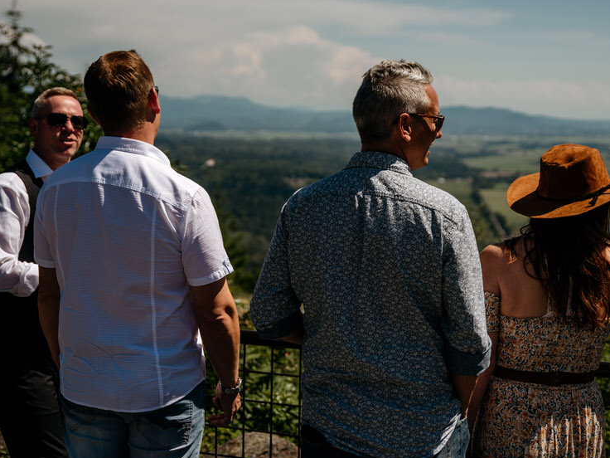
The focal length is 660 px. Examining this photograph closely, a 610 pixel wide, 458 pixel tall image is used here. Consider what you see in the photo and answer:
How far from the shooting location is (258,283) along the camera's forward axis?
1.92m

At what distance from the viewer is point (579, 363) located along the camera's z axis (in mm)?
2080

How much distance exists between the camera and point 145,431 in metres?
1.97

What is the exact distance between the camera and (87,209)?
189 centimetres

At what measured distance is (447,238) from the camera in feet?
5.58

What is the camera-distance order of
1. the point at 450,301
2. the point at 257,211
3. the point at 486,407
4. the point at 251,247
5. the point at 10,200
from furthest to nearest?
1. the point at 257,211
2. the point at 251,247
3. the point at 10,200
4. the point at 486,407
5. the point at 450,301

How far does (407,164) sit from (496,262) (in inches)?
19.0

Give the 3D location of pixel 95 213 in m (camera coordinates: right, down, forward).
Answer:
(-0.60, -0.04, 1.88)

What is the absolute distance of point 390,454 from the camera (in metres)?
1.78

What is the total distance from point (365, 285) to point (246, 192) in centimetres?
7381

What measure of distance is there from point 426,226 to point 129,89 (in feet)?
3.12

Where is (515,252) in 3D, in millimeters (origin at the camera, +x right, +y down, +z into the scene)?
(662, 74, 2057)

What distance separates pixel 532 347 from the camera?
2.05 m

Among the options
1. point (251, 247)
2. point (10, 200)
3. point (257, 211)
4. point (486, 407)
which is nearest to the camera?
point (486, 407)

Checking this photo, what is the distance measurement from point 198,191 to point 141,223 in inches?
7.4

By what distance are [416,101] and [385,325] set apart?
62cm

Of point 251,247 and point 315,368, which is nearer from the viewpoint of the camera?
point 315,368

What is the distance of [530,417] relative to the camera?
207 centimetres

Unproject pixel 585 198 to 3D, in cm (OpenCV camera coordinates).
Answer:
(89, -10, 206)

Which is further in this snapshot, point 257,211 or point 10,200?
point 257,211

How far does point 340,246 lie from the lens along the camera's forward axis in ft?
5.81

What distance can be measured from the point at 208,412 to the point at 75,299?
3471 mm

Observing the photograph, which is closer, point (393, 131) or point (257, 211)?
point (393, 131)
